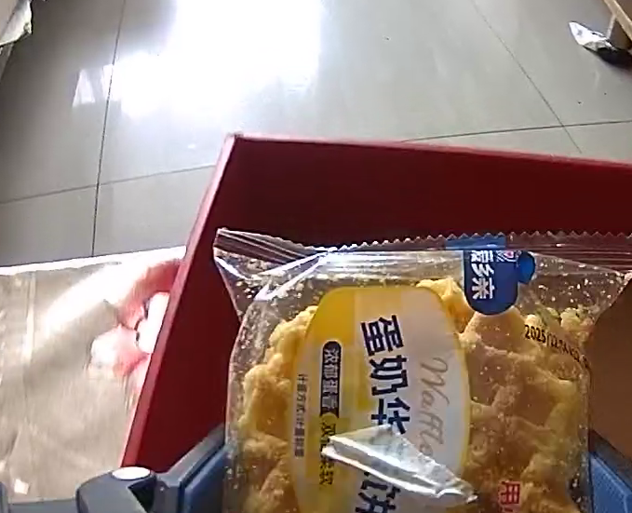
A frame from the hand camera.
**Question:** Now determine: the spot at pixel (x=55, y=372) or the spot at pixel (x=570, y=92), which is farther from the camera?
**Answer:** the spot at pixel (x=570, y=92)

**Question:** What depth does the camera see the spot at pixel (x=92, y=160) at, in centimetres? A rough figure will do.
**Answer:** 81 centimetres

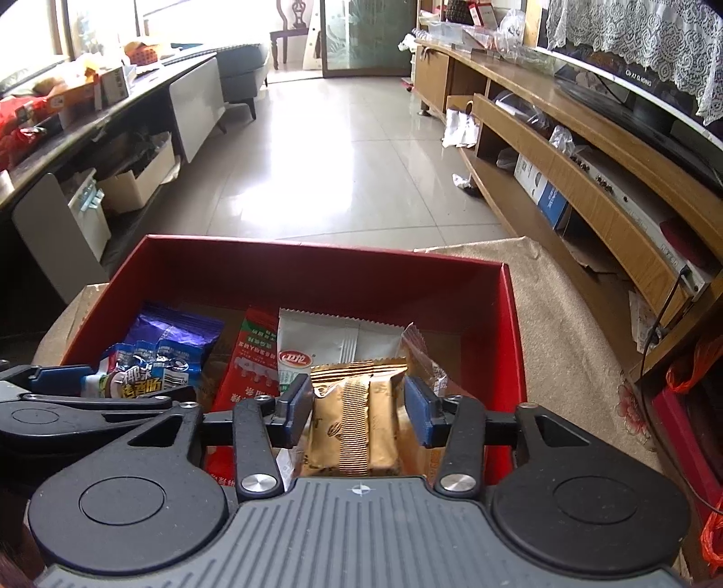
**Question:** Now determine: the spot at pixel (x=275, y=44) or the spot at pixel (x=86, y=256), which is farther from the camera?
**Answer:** the spot at pixel (x=275, y=44)

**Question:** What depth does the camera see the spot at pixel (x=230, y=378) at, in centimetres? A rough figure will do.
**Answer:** 20 centimetres

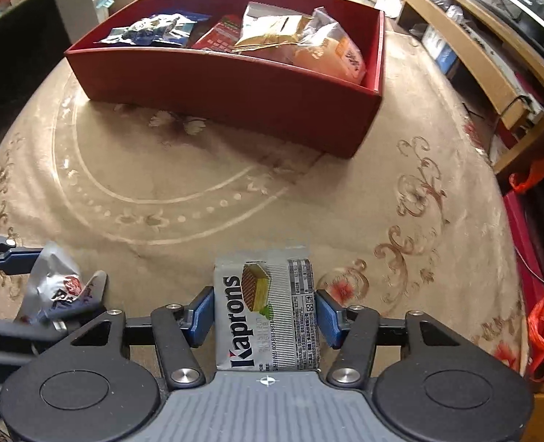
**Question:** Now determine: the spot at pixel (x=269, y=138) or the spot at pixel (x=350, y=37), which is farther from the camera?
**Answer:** the spot at pixel (x=350, y=37)

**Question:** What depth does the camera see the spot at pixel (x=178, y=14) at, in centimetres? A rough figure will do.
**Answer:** 22 centimetres

